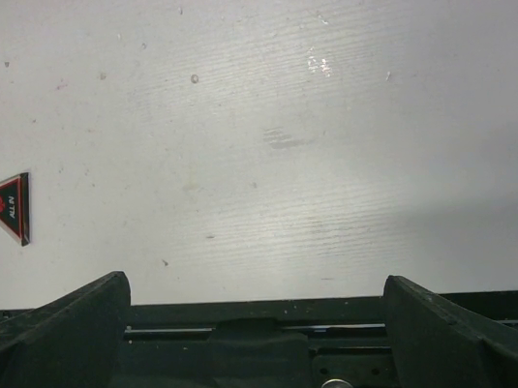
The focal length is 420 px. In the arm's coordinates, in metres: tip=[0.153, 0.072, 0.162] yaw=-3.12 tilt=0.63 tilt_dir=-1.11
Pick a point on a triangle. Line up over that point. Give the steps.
Triangle: pixel (2, 199)
Spot straight below the gripper: (326, 187)
Offset right in the image ≈ -0.294 m
Offset up in the image ≈ -0.029 m
Image right, in the arm's axes = (cos(yaw), sin(yaw)) = (cos(-3.12), sin(-3.12)) = (-1.000, -0.022)
Image up, in the arm's axes = (-sin(yaw), cos(yaw)) = (0.022, -1.000)
Move = offset right * image right + offset up * image up = -0.294 * (-1.000, -0.022) + (-0.029) * (0.022, -1.000) = (0.293, 0.035) m
Target = tip + move = (0.153, 0.072) + (0.293, 0.035) = (0.446, 0.107) m
Length of the move = sqrt(0.293^2 + 0.035^2) = 0.295 m
Lined up to begin with (within 0.02 m)? 0.295 >= 0.02, so no
